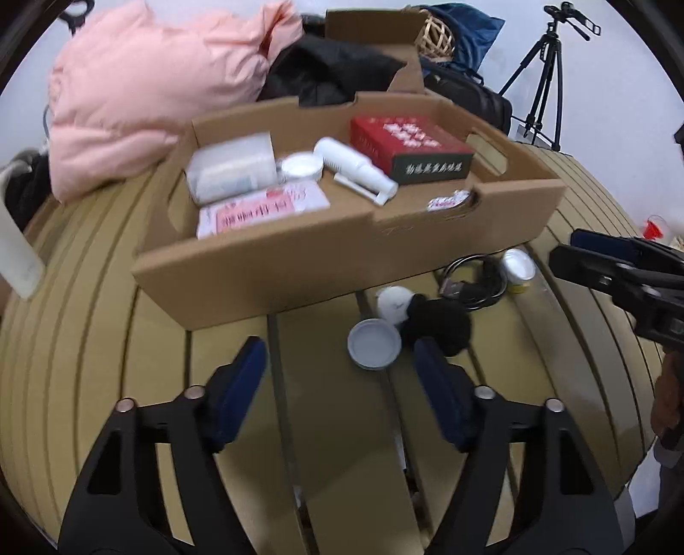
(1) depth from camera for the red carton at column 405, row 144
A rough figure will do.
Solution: It's about 23 cm away.
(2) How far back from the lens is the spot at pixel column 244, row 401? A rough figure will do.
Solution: Its depth is about 8 cm.
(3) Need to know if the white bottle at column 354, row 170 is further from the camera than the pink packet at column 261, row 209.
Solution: yes
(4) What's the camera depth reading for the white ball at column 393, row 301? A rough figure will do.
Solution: 15 cm or so.
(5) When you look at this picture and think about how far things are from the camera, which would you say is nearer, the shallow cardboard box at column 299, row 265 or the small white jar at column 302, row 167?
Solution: The shallow cardboard box, it seems.
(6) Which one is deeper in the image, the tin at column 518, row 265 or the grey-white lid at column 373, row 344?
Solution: That would be the tin.
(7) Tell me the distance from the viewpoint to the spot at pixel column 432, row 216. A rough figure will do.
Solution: That's 13 cm.
